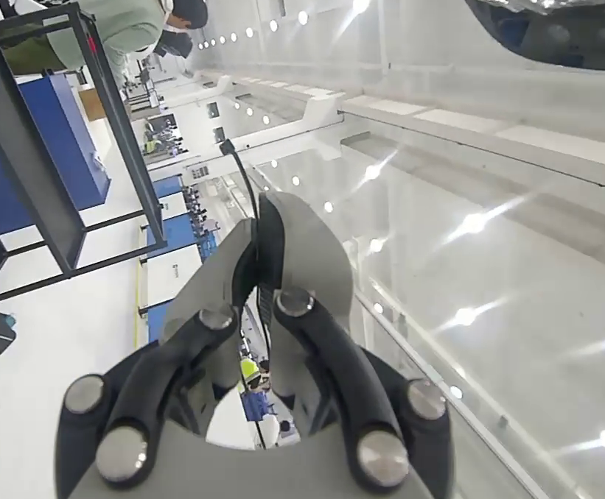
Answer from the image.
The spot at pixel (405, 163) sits 439 cm from the camera.
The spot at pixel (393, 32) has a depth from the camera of 384 cm.
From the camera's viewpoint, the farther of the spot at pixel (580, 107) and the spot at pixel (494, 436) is the spot at pixel (494, 436).
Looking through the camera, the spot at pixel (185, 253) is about 608 cm away.
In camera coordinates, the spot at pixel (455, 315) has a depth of 461 cm.
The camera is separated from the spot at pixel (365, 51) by 434 cm.
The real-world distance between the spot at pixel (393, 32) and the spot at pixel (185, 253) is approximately 451 cm.
